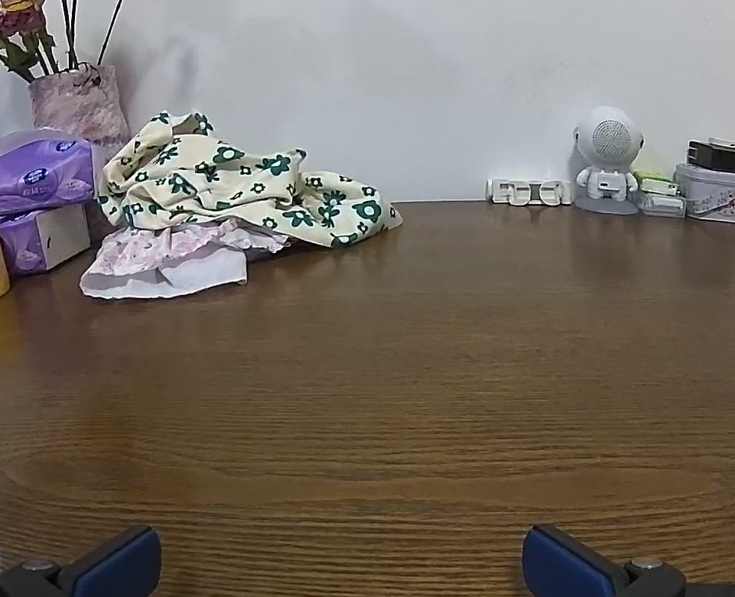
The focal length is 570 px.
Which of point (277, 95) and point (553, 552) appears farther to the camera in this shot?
point (277, 95)

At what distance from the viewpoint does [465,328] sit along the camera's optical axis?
34.7 centimetres

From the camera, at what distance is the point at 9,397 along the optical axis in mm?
303

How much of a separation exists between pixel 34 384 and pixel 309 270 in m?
0.243

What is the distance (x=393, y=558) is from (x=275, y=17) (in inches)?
28.19

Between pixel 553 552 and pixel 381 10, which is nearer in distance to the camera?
pixel 553 552

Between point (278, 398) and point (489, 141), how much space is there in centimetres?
55.4

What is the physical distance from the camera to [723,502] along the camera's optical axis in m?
0.180

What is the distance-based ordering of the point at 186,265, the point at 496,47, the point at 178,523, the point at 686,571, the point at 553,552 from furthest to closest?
the point at 496,47 → the point at 186,265 → the point at 178,523 → the point at 686,571 → the point at 553,552

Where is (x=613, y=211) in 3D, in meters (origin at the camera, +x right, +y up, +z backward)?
(0.302, 0.116, -0.662)

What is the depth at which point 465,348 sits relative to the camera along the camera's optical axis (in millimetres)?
321

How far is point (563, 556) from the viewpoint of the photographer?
0.108m

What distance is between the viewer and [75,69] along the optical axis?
0.637m

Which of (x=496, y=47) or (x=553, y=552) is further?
(x=496, y=47)

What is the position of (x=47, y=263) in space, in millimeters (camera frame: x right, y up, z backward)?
(-363, 52, -586)

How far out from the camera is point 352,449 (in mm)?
235

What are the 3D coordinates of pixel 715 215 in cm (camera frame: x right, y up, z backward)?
(44.3, 12.2, -63.5)

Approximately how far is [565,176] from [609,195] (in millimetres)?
75

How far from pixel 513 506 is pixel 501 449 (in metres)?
0.037

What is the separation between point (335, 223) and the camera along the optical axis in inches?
22.31

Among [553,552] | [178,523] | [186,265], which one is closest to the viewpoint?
[553,552]

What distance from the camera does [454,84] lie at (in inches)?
27.83

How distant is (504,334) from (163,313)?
0.811 feet
